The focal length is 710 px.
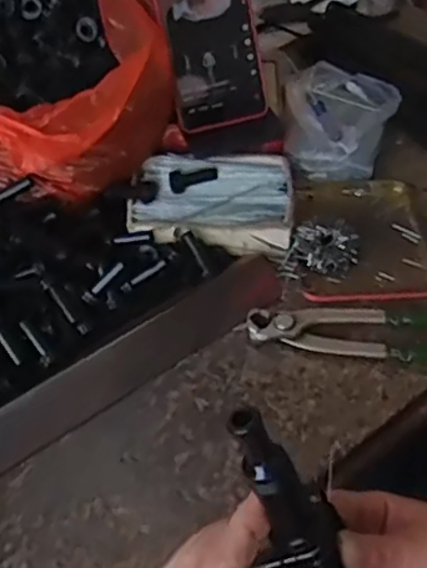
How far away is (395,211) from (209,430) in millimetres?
244

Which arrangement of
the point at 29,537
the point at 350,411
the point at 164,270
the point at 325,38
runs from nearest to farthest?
the point at 29,537, the point at 350,411, the point at 164,270, the point at 325,38

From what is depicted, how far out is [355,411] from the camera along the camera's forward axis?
0.473 metres

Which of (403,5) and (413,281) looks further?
(403,5)

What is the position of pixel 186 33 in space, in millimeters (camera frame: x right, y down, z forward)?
(-21, -197, 540)

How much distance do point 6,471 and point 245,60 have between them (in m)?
0.354

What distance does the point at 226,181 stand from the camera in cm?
57.1

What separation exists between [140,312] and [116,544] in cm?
15.8

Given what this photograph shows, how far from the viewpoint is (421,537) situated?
0.324 metres

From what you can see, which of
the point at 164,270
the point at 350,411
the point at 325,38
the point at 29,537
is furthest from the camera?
the point at 325,38

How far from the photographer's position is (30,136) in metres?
0.468

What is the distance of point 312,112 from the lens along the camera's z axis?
2.036ft

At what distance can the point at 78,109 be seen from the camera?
483 mm

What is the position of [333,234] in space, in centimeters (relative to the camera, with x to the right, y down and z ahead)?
(9.2, -3.9, 55.1)

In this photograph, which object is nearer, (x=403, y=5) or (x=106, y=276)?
(x=106, y=276)

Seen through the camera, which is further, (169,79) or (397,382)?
(169,79)

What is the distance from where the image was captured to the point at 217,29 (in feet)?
1.795

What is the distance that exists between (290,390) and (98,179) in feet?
0.686

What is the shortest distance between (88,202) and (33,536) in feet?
0.793

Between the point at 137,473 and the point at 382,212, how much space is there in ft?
0.946

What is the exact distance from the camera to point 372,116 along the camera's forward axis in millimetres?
613

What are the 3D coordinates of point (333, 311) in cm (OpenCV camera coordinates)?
(8.4, 1.8, 50.9)

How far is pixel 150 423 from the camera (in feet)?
1.562
